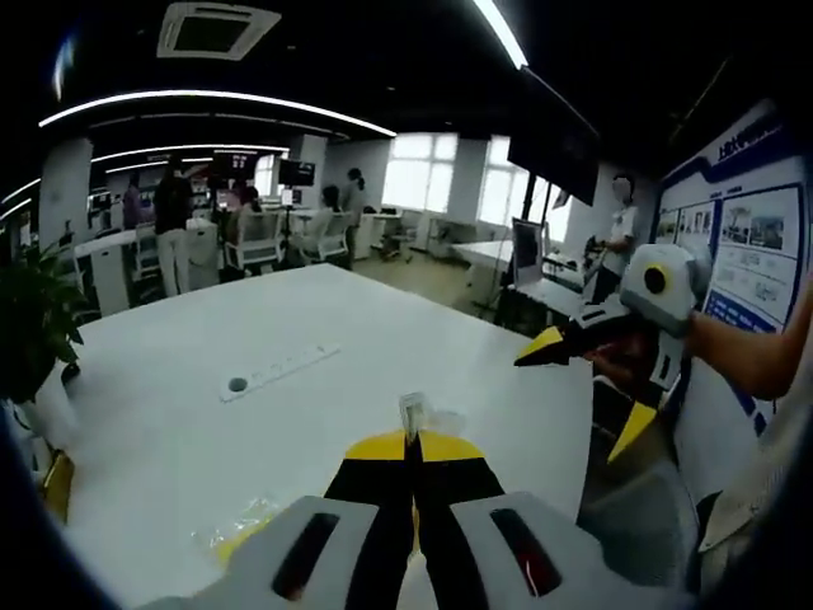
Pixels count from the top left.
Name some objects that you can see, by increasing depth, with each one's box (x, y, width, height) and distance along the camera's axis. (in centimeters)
- large black television: [508, 71, 92, 134]; 69.7 cm
- white desk: [514, 278, 70, 40]; 89.7 cm
- white office chair: [225, 212, 58, 59]; 238.3 cm
- black monitor: [211, 150, 49, 32]; 246.9 cm
- white office chair: [299, 214, 53, 50]; 303.1 cm
- large black television: [278, 160, 37, 27]; 311.7 cm
- white desk: [354, 210, 49, 51]; 439.6 cm

